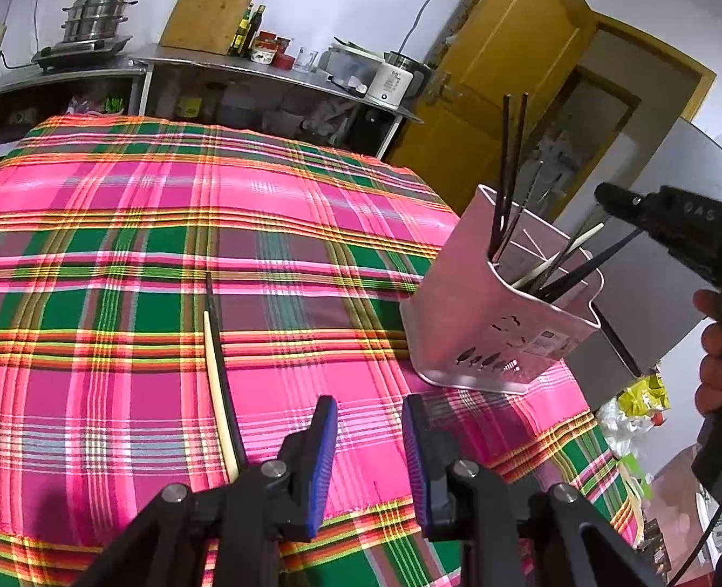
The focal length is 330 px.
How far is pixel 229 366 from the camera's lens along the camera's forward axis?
0.652ft

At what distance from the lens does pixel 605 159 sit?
2081 millimetres

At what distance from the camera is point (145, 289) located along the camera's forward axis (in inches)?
8.22

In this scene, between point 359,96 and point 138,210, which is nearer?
point 138,210

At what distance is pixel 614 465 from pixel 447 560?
0.29m

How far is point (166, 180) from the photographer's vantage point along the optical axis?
0.30 meters

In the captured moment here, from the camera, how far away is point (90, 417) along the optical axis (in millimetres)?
132

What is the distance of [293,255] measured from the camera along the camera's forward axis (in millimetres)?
298

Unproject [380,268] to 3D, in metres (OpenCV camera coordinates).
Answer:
(0.020, -0.026, 0.344)

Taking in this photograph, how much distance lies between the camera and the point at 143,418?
0.489 feet

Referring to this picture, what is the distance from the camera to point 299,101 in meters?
1.34

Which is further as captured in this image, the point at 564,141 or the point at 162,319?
the point at 564,141

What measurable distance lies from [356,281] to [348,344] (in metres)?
0.08

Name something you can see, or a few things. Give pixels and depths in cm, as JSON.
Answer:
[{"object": "dark chopstick", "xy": [226, 391], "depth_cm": 18.4}, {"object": "white plastic utensil holder", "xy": [486, 321], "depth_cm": 22.2}]

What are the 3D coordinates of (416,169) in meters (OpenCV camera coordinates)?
(0.282, -0.641, 1.610)

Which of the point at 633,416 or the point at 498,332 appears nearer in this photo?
the point at 498,332

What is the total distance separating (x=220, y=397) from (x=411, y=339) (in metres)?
0.17

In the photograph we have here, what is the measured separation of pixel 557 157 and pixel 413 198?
12.121ft
